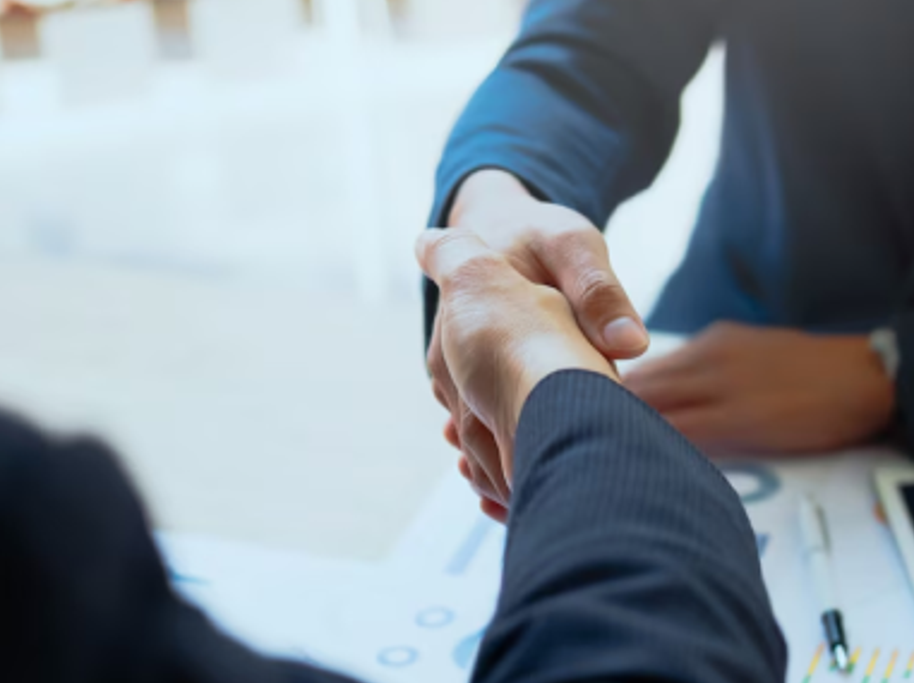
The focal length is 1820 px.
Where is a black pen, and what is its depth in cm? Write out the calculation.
Position in the image: (824, 578)
Edges: (807, 494), (843, 669)
Span in the image = sqrt((843 - 807)^2 + (669 - 494)^2) = 179 px
Physical span: about 10.5 cm
Distance = focal length * physical span / span in the image = 1820 * 10.5 / 179 = 106.8 cm
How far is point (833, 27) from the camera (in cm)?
131.8
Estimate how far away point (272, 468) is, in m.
1.257
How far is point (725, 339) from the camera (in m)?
1.240
